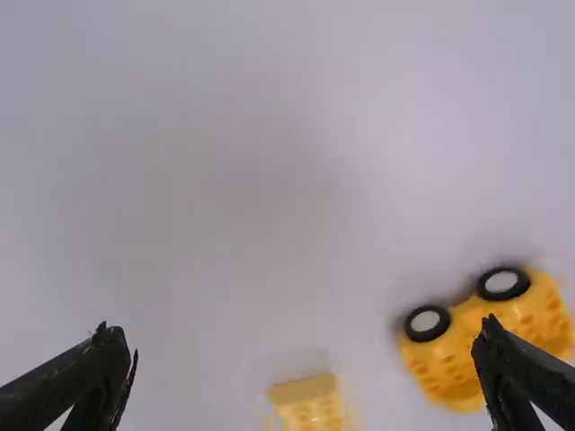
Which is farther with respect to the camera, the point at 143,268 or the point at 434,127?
the point at 143,268

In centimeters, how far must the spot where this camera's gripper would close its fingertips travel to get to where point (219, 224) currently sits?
12.0

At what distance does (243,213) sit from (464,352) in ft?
0.490

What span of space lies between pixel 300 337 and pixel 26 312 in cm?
17.4

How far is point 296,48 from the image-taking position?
17.6 centimetres

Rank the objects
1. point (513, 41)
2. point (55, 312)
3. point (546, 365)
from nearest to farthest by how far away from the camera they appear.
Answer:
point (546, 365) → point (513, 41) → point (55, 312)

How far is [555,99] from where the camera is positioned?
183 mm

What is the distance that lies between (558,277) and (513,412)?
0.559 ft

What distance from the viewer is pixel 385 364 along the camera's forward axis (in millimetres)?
229

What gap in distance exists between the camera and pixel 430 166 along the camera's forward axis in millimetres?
193

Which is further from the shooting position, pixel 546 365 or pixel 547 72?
pixel 547 72

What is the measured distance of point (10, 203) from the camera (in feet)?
0.653

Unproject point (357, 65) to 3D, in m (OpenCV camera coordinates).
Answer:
(0.032, -0.078, 0.179)

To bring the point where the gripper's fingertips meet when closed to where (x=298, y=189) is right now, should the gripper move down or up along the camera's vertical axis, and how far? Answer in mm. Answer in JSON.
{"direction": "up", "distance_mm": 51}

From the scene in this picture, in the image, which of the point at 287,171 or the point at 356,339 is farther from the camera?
the point at 356,339

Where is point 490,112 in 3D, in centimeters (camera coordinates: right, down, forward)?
(10.3, -5.7, 18.5)

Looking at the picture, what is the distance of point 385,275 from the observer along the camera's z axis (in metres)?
0.211

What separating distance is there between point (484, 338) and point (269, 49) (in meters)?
0.158

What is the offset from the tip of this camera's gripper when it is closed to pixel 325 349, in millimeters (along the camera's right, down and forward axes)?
(19, 50, 131)

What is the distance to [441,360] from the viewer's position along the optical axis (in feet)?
0.659

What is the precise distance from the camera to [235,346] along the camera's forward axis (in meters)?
0.225

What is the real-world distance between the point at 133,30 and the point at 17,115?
3.10 inches

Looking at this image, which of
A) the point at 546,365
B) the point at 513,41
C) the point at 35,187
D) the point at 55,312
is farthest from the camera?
the point at 55,312

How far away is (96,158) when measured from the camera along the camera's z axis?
192 millimetres

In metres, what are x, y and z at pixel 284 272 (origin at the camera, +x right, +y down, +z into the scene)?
(-0.007, 0.032, 0.211)

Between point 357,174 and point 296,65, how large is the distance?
0.216 ft

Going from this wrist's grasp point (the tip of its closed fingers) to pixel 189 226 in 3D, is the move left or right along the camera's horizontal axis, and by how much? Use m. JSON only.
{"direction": "left", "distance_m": 0.062}
